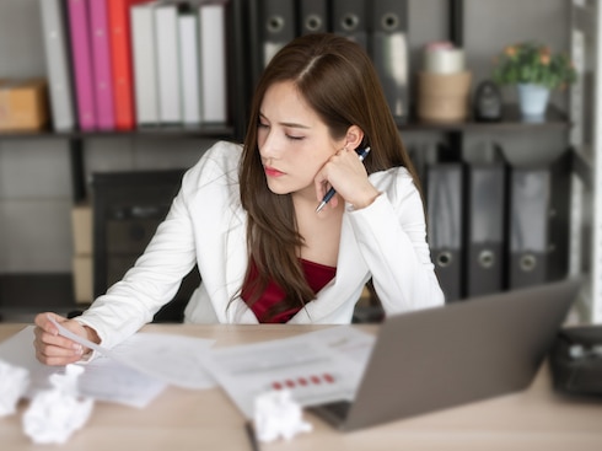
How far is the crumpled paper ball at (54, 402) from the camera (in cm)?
105.4
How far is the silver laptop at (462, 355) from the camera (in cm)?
104.1
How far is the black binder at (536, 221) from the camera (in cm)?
269.3
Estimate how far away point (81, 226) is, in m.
2.947
